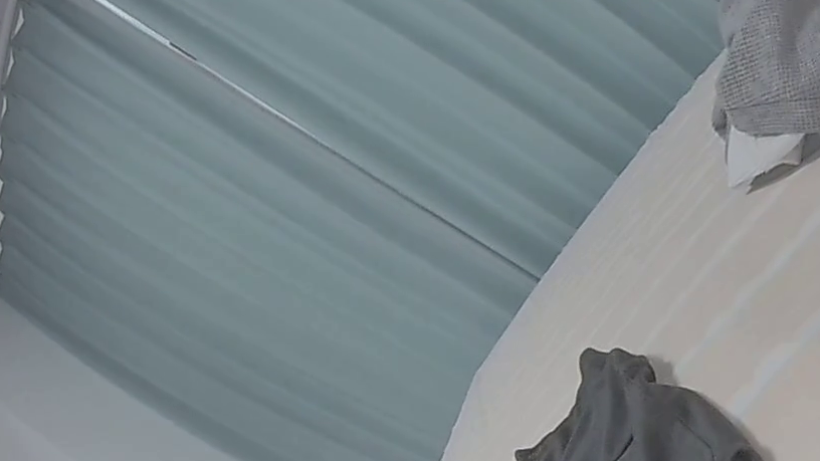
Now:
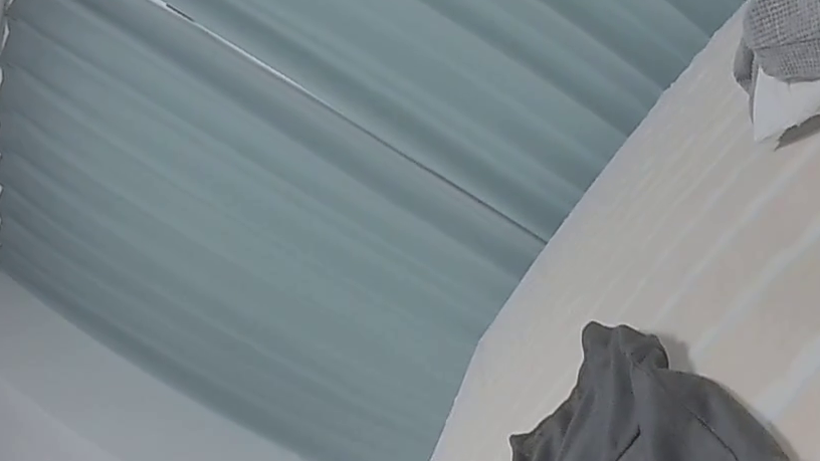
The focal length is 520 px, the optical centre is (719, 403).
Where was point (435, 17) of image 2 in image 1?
[433, 61]
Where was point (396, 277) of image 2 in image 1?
[394, 312]
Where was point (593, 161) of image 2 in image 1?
[584, 199]
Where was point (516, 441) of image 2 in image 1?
[520, 456]
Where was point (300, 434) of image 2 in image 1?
out of view
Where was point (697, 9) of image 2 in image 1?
[682, 52]
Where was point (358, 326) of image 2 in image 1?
[356, 360]
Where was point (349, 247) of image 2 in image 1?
[348, 282]
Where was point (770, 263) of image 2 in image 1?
[740, 292]
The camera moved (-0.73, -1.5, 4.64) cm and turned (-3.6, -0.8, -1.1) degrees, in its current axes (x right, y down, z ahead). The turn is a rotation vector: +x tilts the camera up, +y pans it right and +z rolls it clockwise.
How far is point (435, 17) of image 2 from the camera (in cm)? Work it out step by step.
In image 1: (433, 61)
Lens distortion: too large to triangulate
Estimated depth ~ 107.0 cm
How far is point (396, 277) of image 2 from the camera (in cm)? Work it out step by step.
In image 1: (394, 312)
Lens distortion: too large to triangulate
Estimated depth ~ 155.9 cm
